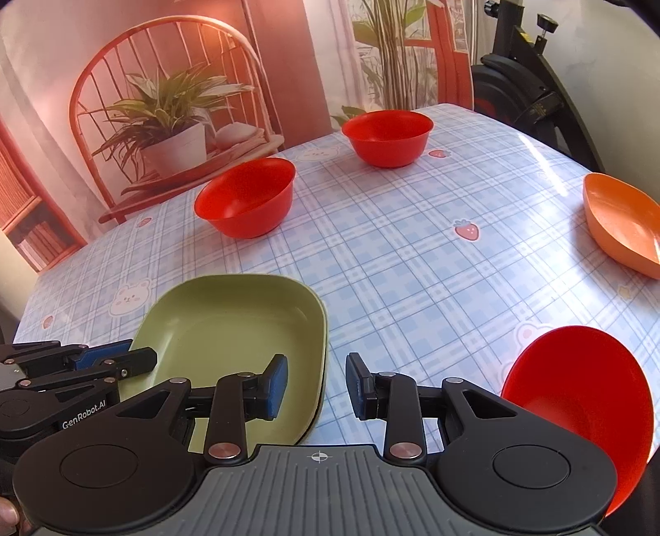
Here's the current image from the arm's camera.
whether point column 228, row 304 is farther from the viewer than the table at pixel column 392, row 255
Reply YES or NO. NO
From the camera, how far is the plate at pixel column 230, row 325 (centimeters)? 21.3 cm
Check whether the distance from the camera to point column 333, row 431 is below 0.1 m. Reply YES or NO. NO
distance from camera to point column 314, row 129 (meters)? 0.633 m
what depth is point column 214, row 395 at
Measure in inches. 3.3 in
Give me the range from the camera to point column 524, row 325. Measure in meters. 0.198 m
